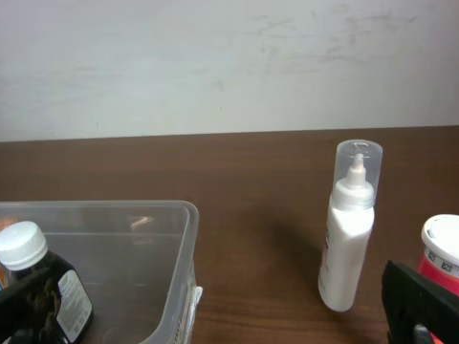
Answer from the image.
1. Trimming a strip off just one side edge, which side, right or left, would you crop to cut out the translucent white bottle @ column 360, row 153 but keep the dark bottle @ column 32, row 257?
right
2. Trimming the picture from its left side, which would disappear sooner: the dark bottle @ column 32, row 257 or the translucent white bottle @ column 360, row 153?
the dark bottle
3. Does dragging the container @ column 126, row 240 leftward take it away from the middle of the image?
yes
